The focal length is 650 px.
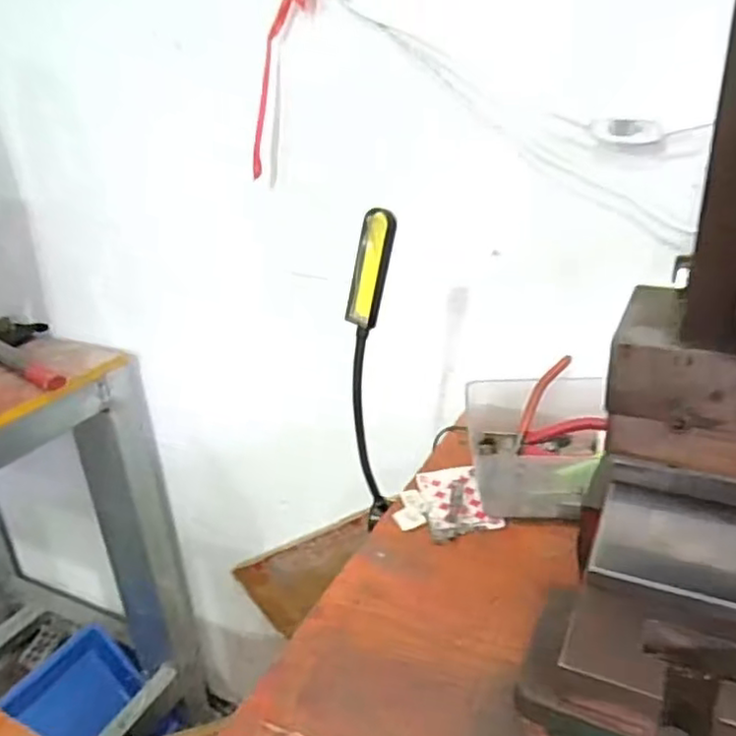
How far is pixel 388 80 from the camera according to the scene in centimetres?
59.2

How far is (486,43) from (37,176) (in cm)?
64.1

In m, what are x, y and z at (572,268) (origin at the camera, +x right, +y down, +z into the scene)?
(0.187, -0.091, 0.597)

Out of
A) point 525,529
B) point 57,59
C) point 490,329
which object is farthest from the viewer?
point 57,59

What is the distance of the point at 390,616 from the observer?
44.1cm

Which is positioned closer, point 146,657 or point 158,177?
point 158,177

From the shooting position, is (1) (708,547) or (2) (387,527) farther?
(2) (387,527)

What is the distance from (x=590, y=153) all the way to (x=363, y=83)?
0.724ft

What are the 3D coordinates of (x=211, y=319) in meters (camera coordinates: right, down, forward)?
(-0.246, -0.076, 1.022)

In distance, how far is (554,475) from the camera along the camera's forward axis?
515mm

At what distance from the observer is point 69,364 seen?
87.5 centimetres

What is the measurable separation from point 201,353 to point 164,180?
0.27m

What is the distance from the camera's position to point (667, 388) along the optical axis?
273mm

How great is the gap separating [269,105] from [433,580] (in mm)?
495

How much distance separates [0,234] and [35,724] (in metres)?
0.81

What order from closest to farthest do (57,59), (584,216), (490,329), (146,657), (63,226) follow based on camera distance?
(584,216)
(490,329)
(57,59)
(63,226)
(146,657)

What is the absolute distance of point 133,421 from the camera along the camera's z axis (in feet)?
3.17

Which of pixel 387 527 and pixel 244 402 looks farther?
pixel 244 402

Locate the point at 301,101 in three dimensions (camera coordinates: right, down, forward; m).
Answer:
(-0.067, -0.269, 0.659)

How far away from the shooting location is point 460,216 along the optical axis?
2.057 ft

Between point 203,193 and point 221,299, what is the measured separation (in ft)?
0.54

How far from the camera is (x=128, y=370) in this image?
93.9cm

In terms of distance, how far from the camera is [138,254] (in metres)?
0.96
